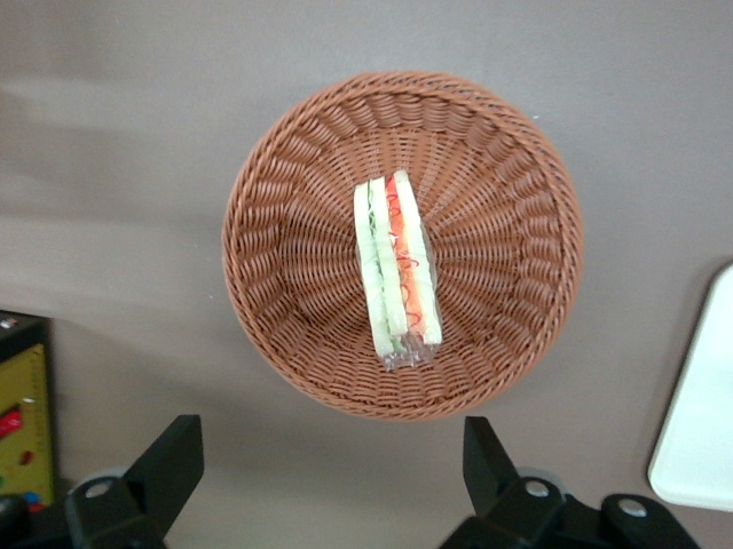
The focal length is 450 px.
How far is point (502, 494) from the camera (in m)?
0.107
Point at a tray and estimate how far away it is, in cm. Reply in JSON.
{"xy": [699, 435], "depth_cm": 44.6}
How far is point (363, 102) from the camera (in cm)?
33.7
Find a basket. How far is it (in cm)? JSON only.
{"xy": [286, 286], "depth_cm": 42.1}
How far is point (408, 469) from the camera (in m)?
0.482
